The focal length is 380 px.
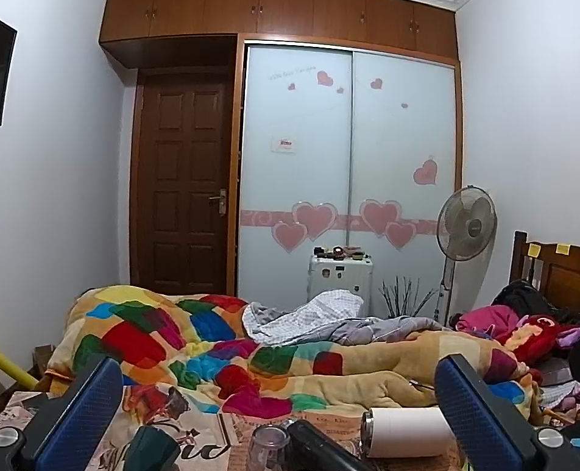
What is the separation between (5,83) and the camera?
115.5 cm

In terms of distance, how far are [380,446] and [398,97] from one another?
2346 millimetres

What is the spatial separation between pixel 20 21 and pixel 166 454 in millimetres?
1909

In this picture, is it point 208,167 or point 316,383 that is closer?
point 316,383

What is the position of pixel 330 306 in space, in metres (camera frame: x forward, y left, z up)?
(1.278, -0.141, -0.246)

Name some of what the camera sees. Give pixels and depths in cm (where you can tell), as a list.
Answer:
- clear glass (267, 456)
- black flask (339, 467): 43.4 cm
- dark green cup (148, 456): 43.0 cm
- white tumbler (406, 432): 49.2 cm
- colourful quilt (278, 346): 112.1 cm

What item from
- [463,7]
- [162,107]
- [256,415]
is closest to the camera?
[256,415]

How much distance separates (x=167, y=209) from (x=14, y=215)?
5.132 feet

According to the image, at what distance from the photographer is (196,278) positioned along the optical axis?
3.023m

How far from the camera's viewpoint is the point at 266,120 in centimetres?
235.3

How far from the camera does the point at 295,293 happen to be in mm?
2453

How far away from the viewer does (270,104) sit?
7.690ft

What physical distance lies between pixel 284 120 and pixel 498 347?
1901 mm

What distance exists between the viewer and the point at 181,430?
631 millimetres

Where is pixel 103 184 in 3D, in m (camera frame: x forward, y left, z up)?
(2.566, 1.404, 0.398)

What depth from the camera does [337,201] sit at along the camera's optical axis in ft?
7.952

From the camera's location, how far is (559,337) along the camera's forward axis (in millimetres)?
1006

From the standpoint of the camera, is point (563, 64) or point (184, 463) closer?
point (184, 463)
